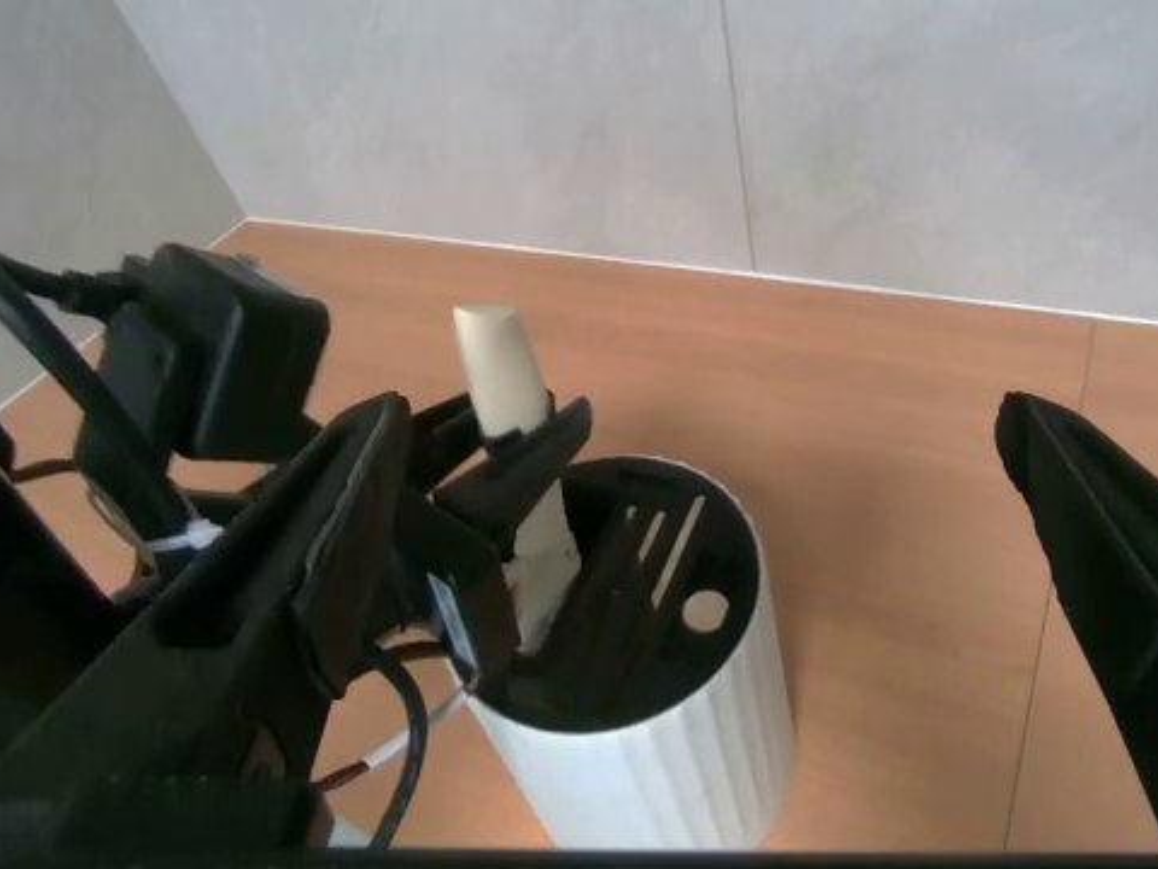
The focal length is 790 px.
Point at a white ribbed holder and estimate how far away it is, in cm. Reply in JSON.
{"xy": [667, 783], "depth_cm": 33.5}
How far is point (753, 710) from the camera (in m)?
0.356
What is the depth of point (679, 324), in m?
0.803
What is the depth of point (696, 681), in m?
0.313
